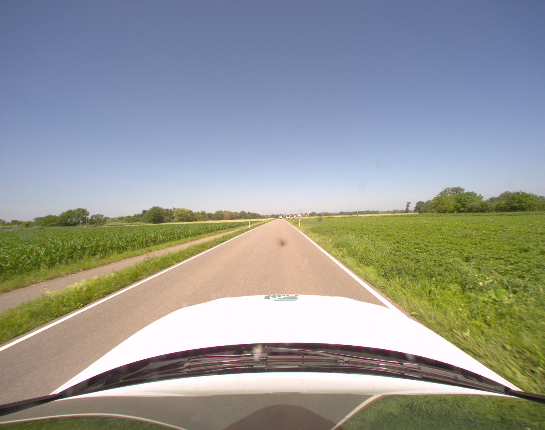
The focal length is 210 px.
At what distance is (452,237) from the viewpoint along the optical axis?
477 inches

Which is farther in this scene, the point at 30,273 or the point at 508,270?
the point at 30,273

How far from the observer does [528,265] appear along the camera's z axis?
544cm

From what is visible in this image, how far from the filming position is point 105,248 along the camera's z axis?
11141mm

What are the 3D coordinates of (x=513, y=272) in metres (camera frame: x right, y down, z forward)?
(5.41, 1.27, 4.55)

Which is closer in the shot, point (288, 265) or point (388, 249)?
point (288, 265)

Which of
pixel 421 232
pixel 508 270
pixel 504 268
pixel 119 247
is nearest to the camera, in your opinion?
pixel 508 270

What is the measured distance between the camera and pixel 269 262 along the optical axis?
22.5 ft

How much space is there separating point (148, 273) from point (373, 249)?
7591 millimetres

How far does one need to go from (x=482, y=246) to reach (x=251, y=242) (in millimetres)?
10962

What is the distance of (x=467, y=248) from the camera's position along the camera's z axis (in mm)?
7585

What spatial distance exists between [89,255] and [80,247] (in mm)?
821

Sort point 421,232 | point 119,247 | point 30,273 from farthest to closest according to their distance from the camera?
point 421,232
point 119,247
point 30,273

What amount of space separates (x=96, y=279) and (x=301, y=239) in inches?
387

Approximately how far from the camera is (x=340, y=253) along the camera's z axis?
24.8 ft

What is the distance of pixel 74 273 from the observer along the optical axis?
817cm

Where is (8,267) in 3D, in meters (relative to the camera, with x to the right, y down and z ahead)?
(-8.90, 1.75, 7.34)

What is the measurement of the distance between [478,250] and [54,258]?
16.7 m

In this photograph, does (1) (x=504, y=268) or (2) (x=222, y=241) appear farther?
(2) (x=222, y=241)

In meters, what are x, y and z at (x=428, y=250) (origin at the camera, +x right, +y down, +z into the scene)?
(6.21, 1.40, 8.13)

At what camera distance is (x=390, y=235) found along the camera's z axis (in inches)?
518

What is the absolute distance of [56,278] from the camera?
24.8 ft

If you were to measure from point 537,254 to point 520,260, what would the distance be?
224cm
